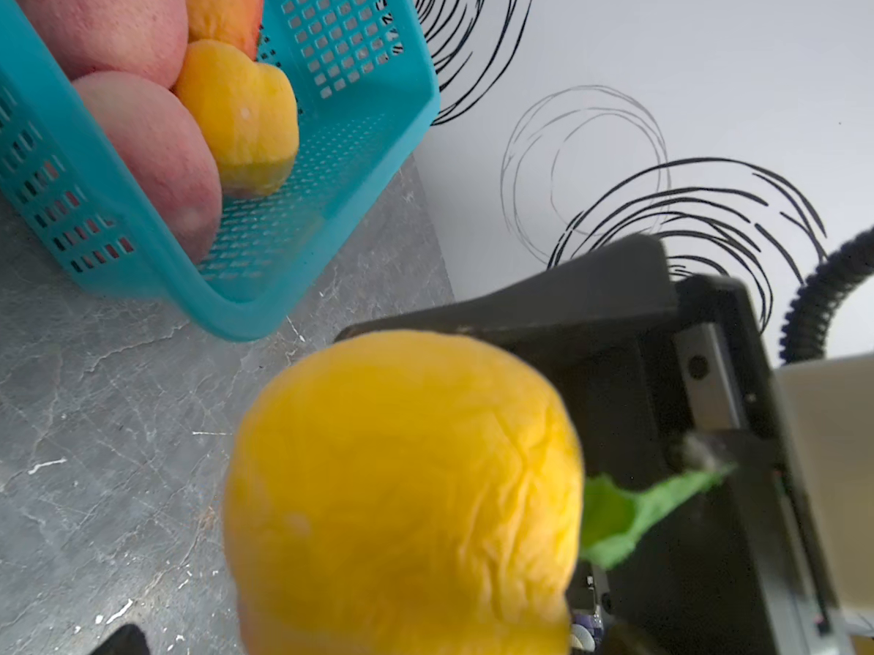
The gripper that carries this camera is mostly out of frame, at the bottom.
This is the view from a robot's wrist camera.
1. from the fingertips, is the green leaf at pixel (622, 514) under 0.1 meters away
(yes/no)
yes
